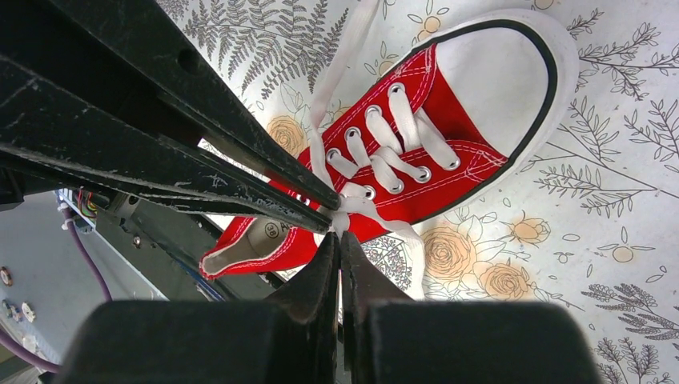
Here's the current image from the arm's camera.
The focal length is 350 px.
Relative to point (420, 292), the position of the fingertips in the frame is higher.
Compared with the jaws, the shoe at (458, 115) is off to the right.
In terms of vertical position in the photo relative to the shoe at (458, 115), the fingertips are further down.
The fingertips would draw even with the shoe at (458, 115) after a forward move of 0.060 m.
